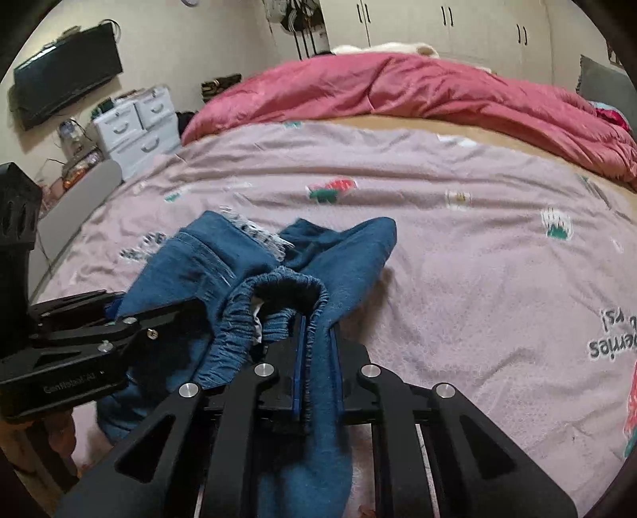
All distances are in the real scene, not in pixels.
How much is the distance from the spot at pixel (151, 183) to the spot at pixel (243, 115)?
36.3 centimetres.
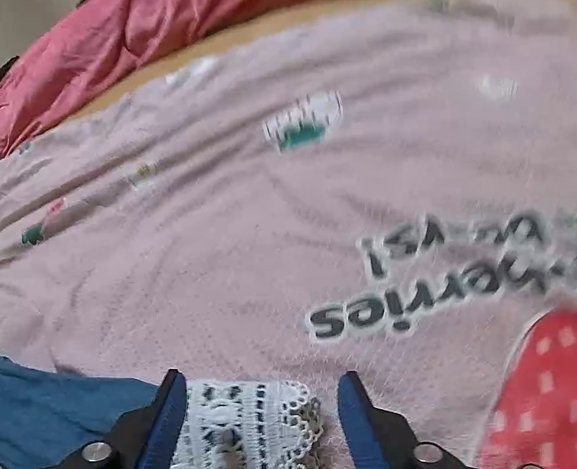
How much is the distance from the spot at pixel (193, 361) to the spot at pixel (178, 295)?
4.9 centimetres.
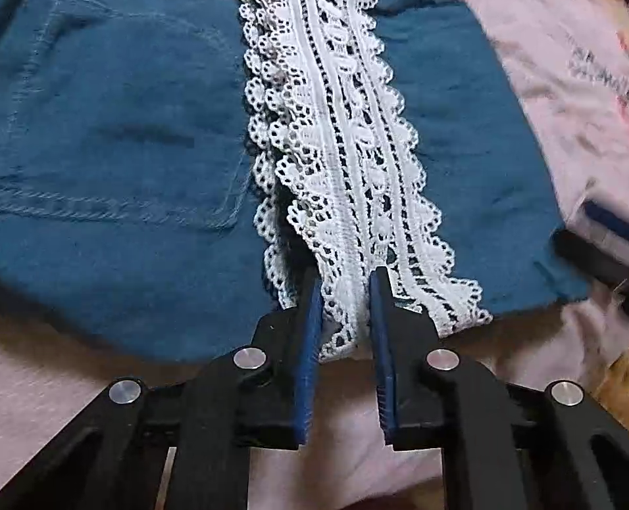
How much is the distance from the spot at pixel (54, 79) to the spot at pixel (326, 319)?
12.5 centimetres.
